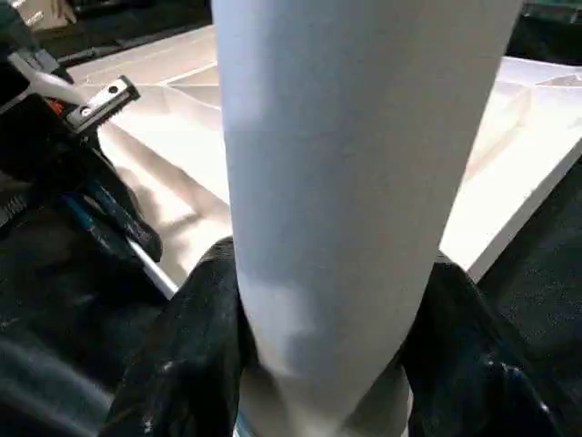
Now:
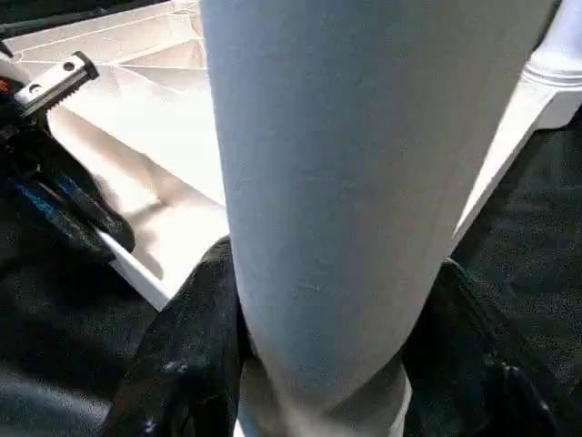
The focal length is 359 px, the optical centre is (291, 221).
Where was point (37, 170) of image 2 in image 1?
[83, 184]
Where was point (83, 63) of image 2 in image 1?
[126, 86]
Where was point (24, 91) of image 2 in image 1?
[75, 112]
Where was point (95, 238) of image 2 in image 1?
[126, 247]
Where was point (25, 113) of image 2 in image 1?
[74, 132]
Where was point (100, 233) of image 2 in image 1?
[130, 242]
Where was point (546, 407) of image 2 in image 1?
on the gripper
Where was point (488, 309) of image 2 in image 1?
on the gripper
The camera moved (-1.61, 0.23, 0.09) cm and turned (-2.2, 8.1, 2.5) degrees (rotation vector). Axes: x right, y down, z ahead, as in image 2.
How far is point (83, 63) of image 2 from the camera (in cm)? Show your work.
Match in image 1: (126, 86)
Lens distortion: small
Corrected for the turn = (126, 86) rotated by (2.2, -8.1, -2.5) degrees = (50, 67)
Parallax in x = 50 - 83 = -33 px
Pixels from centre = 50 - 291 = -241 px
Depth = (focal length × move right - pixels from centre × move ahead) / parallax = (359 × (-1.61) - (-241) × 0.09) / (-33) = (-577.99 - (-21.69)) / (-33) = -556.3 / (-33) = 16.9 cm
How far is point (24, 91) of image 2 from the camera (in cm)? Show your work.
Match in image 1: (75, 112)
Lens distortion: small
Corrected for the turn = (75, 112) rotated by (2.2, -8.1, -2.5) degrees = (-10, 96)
Parallax in x = -10 - 24 = -34 px
Pixels from centre = -10 - 291 = -301 px
Depth = (focal length × move right - pixels from centre × move ahead) / parallax = (359 × (-1.61) - (-301) × 0.09) / (-34) = (-577.99 - (-27.09)) / (-34) = -550.9 / (-34) = 16.2 cm
